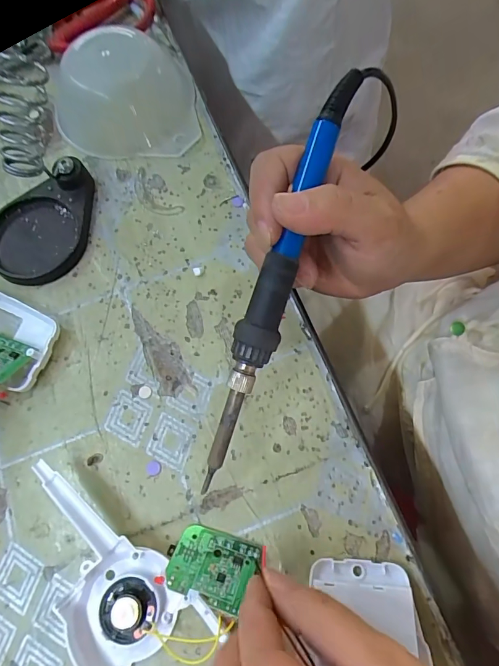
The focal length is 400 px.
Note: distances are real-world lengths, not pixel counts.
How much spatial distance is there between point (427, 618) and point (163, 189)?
306 mm

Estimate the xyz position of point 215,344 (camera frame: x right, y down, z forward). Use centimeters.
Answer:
(-2.1, 0.7, 25.0)

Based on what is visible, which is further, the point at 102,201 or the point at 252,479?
the point at 102,201

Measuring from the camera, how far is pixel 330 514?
0.711ft

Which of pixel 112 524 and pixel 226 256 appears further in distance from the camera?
pixel 226 256

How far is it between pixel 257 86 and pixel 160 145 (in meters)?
0.170

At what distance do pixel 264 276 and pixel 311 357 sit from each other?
0.076 meters

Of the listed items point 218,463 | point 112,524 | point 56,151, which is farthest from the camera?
point 56,151

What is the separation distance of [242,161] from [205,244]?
0.910 feet

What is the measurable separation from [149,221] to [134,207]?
0.018 metres

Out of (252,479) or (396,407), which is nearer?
(252,479)

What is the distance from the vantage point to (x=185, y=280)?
266 millimetres

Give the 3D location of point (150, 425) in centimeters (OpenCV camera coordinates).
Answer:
(-5.9, 5.5, 23.7)

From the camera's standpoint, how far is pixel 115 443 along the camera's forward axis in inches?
9.24

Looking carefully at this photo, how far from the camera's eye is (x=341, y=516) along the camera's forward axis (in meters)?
0.216

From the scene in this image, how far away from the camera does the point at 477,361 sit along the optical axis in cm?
29.0

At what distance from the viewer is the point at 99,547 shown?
0.673 feet

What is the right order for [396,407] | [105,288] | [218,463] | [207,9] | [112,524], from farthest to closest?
[207,9]
[396,407]
[105,288]
[112,524]
[218,463]

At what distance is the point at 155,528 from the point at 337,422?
0.118 metres

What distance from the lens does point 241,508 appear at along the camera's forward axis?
22.0 cm

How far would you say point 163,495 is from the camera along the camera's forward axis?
22.4 cm

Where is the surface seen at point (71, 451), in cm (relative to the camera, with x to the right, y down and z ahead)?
(-10.5, 7.0, 23.4)

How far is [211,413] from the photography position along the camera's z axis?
23.8 cm
